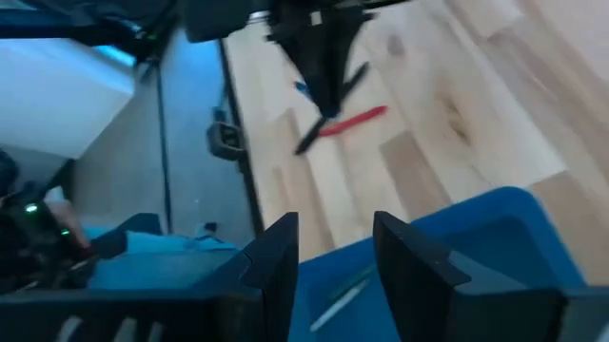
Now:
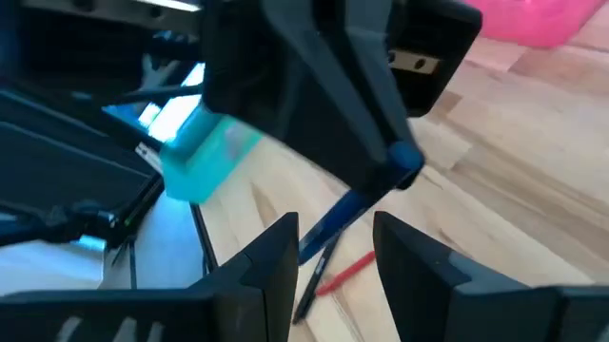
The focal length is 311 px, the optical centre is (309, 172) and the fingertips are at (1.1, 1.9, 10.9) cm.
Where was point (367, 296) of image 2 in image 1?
[362, 145]
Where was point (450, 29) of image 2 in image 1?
out of view
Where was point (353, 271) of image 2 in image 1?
[357, 121]
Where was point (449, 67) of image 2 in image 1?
out of view
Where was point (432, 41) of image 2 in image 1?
out of view
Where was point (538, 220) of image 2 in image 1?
[546, 106]
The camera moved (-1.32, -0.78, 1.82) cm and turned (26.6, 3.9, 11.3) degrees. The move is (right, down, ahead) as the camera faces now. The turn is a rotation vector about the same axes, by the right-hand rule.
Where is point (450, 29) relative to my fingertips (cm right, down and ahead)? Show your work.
Match in image 1: out of view, so can't triangulate
Depth by eye ≈ 15.1 cm
Right of the camera = (x - centre x) × depth / focal length = (450 - 309) × 15.1 / 311 = 6.8 cm
Down from the camera = (y - centre y) × depth / focal length = (29 - 172) × 15.1 / 311 = -6.9 cm
Offset = (right, down, depth) - fingertips = (6.8, -6.9, 15.1) - (1.1, 1.9, 10.9) = (5.7, -8.8, 4.2) cm
Would the fingertips close on that exact spot? no
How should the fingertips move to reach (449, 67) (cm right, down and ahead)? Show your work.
Match in image 1: out of view, so can't triangulate
Depth by eye ≈ 16.4 cm
Right of the camera = (x - centre x) × depth / focal length = (449 - 309) × 16.4 / 311 = 7.4 cm
Down from the camera = (y - centre y) × depth / focal length = (67 - 172) × 16.4 / 311 = -5.5 cm
Offset = (right, down, depth) - fingertips = (7.4, -5.5, 16.4) - (1.1, 1.9, 10.9) = (6.3, -7.4, 5.5) cm
Would the fingertips close on that exact spot? no
